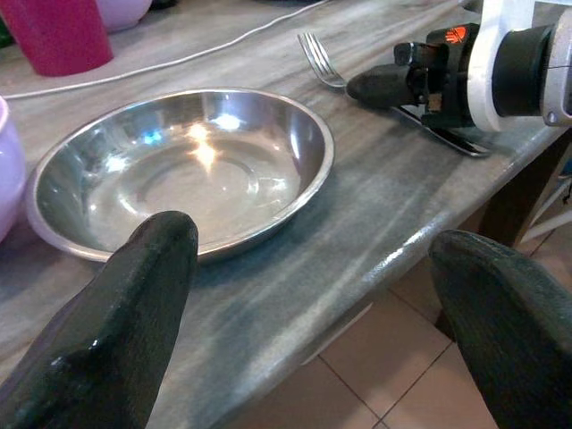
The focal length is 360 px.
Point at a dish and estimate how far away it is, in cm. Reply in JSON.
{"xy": [187, 169], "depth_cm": 23.3}
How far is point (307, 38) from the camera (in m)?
0.398
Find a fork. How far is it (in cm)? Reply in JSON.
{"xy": [318, 62], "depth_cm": 35.3}
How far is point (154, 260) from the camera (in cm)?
7.2
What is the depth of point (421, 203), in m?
0.204
